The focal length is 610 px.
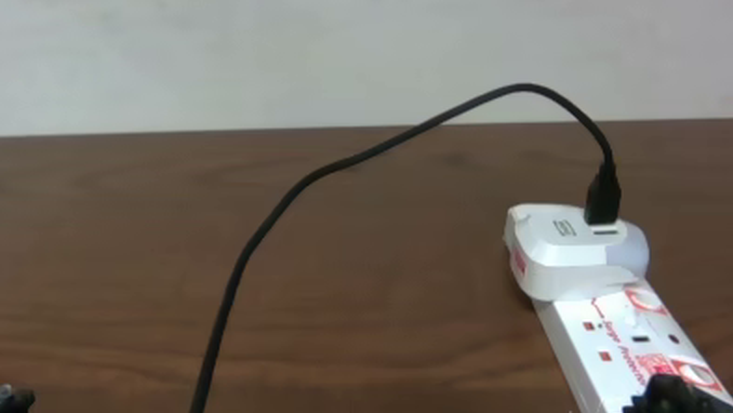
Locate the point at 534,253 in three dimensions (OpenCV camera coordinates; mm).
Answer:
(90, 26, 333)

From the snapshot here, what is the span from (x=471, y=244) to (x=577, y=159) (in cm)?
17.4

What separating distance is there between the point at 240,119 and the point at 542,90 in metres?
0.301

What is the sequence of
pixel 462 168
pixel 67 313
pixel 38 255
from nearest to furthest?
pixel 67 313 < pixel 38 255 < pixel 462 168

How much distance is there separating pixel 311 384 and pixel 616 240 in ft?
0.592

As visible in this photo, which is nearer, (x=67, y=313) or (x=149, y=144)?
(x=67, y=313)

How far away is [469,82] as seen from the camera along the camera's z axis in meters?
0.606

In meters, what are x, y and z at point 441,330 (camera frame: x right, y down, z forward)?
(0.043, 0.073, 0.357)

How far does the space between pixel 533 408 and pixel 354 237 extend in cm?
18.3

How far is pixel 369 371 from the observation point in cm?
32.9

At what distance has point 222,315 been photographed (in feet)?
1.208

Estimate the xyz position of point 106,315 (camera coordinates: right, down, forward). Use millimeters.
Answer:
(-164, 69, 368)

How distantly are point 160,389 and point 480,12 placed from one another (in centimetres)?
43.6

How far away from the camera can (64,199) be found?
1.636ft

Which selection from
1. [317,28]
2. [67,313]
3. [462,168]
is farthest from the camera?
[317,28]

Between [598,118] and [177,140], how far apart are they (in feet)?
1.394

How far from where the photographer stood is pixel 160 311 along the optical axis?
1.217 feet

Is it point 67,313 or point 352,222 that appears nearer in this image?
point 67,313

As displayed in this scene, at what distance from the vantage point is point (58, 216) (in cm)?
47.4

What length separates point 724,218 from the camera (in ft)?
1.516

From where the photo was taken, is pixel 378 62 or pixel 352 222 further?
pixel 378 62

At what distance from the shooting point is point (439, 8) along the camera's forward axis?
569 mm

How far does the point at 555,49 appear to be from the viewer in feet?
1.945
